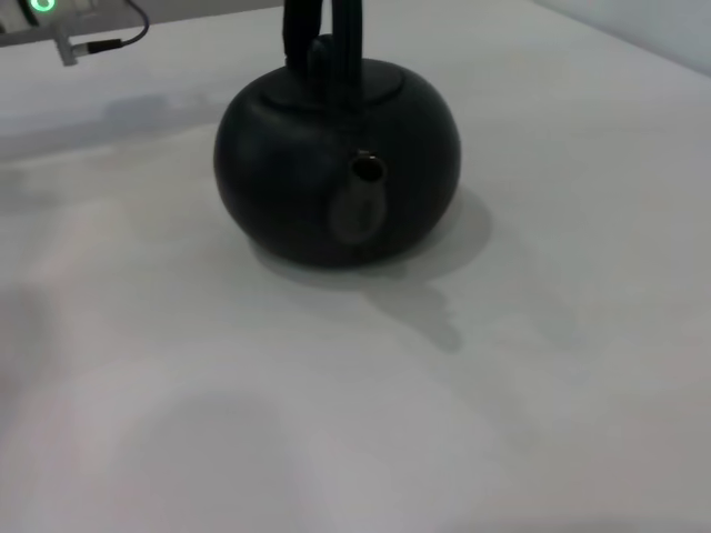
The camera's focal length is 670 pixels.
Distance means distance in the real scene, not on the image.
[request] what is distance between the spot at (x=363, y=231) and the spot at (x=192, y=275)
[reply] 11.2 centimeters
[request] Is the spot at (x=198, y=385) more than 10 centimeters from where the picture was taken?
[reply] yes
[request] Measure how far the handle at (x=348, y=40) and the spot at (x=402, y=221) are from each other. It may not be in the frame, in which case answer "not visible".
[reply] 8.7 centimeters
